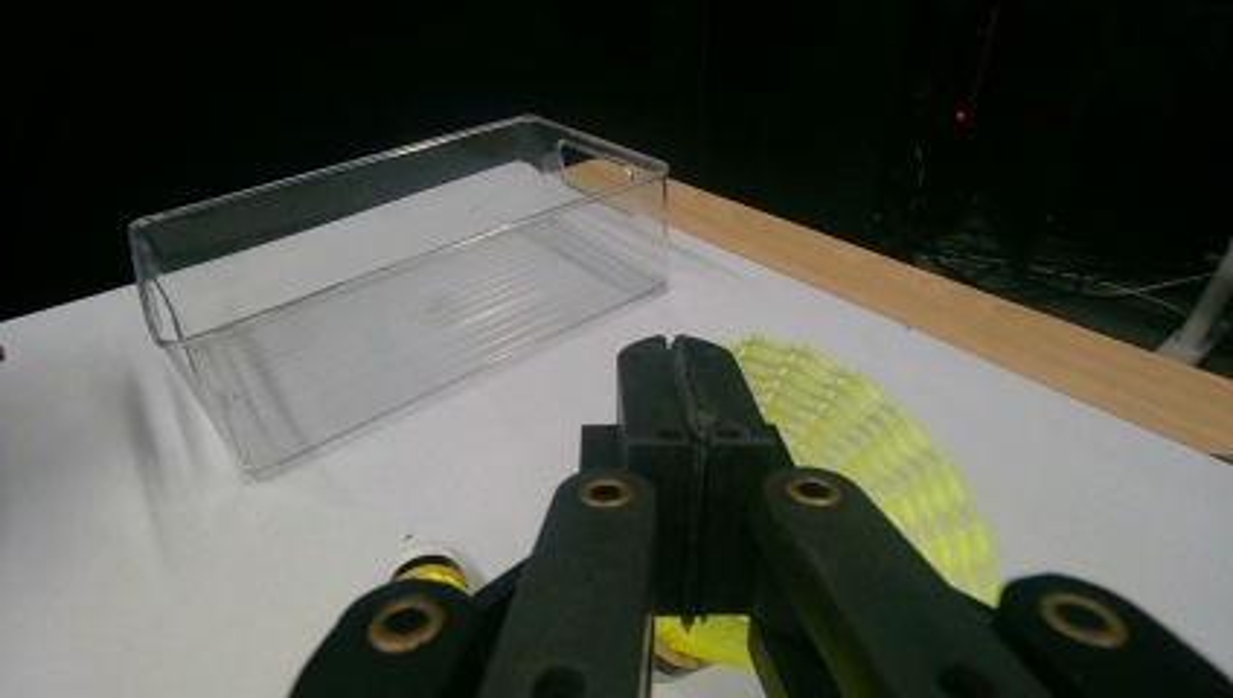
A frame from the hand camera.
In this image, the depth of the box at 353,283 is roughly 26.6 cm.
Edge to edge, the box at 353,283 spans 24.1 cm.
